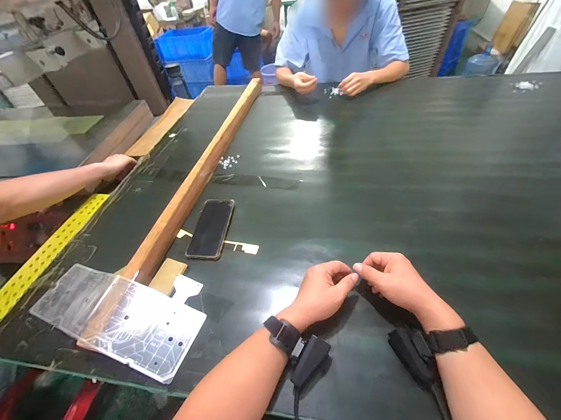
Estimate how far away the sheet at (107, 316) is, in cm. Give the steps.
Opposite edges: (48, 288), (187, 351)
Actual span ≈ 28.4 cm
Apparent span = sqrt((187 - 48)^2 + (351 - 288)^2) = 153 px
Focal length ≈ 240 px
Depth = focal length * actual span / apparent span = 240 * 28.4 / 153 = 44.5 cm
